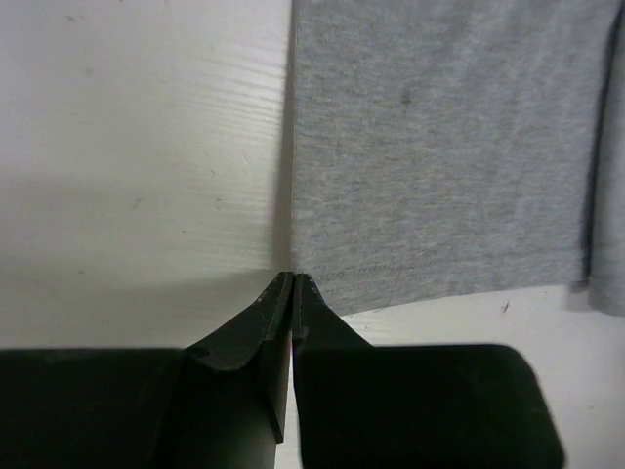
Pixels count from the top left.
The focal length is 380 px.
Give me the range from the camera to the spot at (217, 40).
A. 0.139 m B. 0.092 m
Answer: A
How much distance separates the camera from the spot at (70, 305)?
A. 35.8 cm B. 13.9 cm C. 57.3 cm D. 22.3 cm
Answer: B
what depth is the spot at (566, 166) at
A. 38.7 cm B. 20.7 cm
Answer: B
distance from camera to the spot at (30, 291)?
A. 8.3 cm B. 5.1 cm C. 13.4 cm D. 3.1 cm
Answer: C
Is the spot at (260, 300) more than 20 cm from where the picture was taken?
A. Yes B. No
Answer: B
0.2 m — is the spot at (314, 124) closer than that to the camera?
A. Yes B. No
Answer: A
